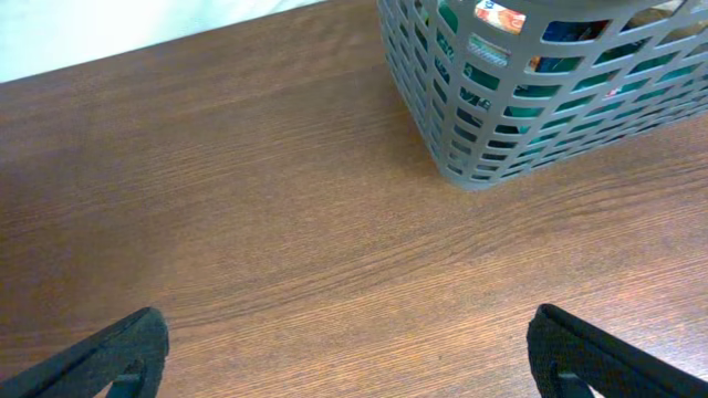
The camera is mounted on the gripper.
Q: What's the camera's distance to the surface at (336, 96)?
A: Roughly 0.449 meters.
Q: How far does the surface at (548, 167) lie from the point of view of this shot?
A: Maybe 0.388 meters.
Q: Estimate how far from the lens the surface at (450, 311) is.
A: Roughly 0.336 meters.
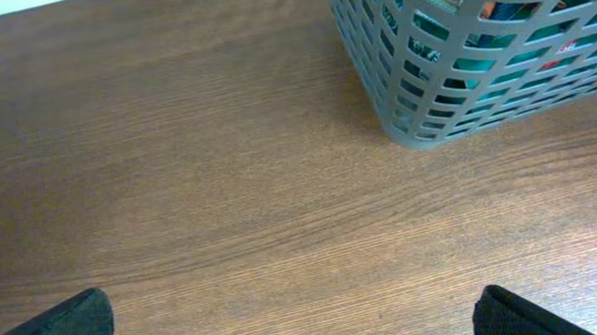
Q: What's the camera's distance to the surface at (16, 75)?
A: Roughly 0.454 meters.
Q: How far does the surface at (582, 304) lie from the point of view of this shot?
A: Maybe 0.309 meters.
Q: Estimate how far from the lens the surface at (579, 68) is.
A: Roughly 0.263 meters.
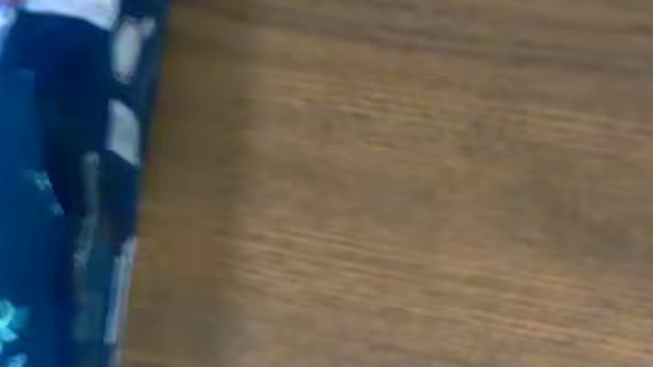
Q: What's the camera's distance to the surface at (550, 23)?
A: Roughly 0.247 meters.
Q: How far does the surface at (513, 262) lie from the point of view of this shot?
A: Maybe 0.231 meters.
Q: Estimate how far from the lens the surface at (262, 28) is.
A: Roughly 0.251 meters.
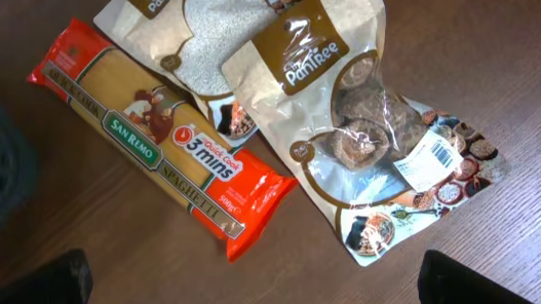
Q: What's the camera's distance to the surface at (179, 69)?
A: Roughly 0.343 meters.
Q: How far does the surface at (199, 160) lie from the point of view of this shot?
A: Maybe 0.313 meters.
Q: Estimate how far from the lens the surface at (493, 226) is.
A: Roughly 0.303 meters.
